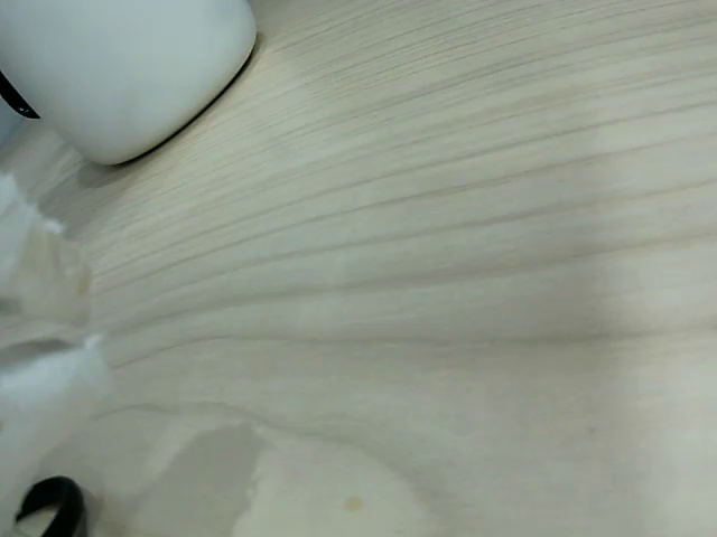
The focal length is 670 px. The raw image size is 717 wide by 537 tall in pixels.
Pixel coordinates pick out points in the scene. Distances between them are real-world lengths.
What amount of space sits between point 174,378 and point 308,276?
0.099ft

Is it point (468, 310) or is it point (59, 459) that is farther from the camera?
point (59, 459)

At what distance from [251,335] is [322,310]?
1.4cm

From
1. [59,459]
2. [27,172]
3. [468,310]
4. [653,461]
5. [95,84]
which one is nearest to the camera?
[653,461]

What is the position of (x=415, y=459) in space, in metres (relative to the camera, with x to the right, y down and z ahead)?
(0.003, 0.020, 0.076)

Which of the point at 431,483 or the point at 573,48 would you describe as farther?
the point at 573,48

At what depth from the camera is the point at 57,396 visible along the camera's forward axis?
130 millimetres

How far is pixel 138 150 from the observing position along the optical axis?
0.191m

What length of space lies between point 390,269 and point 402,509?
4.0 centimetres

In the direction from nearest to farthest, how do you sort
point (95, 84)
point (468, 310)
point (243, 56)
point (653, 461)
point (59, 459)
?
point (653, 461)
point (468, 310)
point (59, 459)
point (95, 84)
point (243, 56)

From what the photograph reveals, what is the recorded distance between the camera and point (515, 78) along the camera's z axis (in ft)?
0.386

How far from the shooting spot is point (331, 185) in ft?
0.410

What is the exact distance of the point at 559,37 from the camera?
0.395 ft

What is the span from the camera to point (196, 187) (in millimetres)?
158

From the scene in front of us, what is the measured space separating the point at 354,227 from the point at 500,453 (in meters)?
0.053

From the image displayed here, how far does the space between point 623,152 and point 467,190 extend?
0.084 ft

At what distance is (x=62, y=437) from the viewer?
11.8 centimetres

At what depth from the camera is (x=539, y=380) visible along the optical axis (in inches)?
2.91

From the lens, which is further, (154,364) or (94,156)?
(94,156)

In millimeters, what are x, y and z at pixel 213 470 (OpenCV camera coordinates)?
(-26, 27, 91)

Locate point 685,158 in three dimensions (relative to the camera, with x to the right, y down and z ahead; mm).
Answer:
(42, -18, 84)

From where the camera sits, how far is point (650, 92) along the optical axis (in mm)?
96

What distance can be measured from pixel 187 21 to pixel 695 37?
13.7 centimetres
